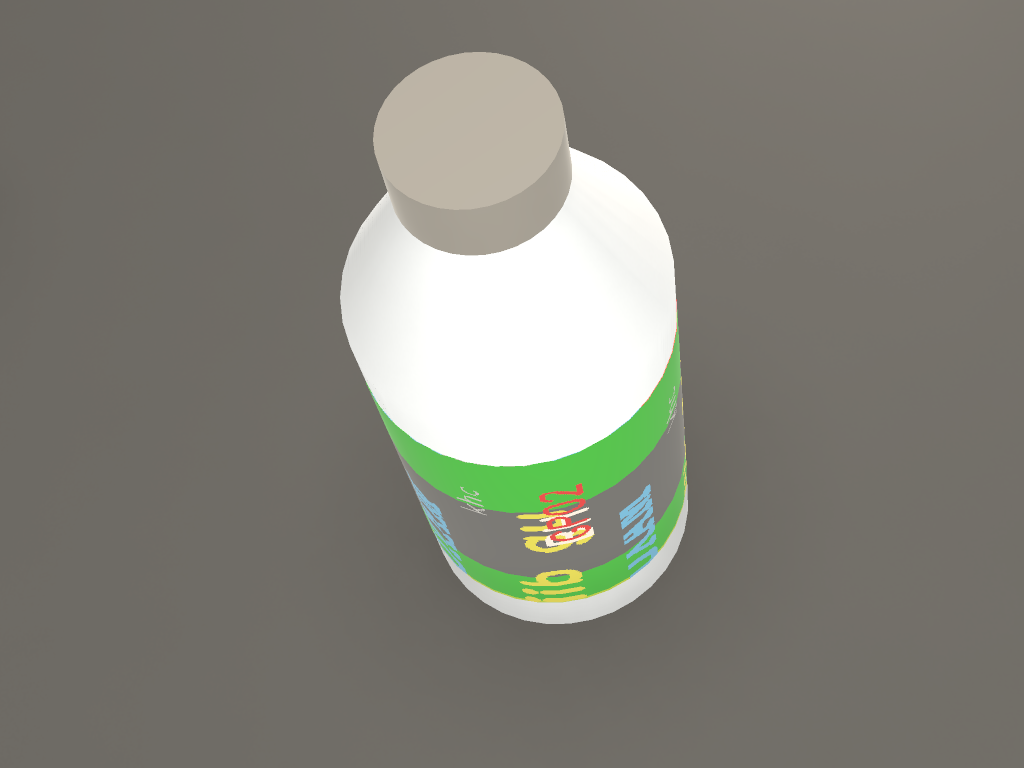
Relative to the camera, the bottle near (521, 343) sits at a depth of 25.8 centimeters.
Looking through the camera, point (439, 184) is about 23.7 centimeters away.
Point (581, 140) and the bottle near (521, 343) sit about 17.3 centimeters from each other.
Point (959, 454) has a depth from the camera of 36.5 centimeters.
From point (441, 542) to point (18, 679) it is 10.9 centimeters.
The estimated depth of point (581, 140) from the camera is 41.9 centimeters.
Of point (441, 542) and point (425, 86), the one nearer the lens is point (425, 86).
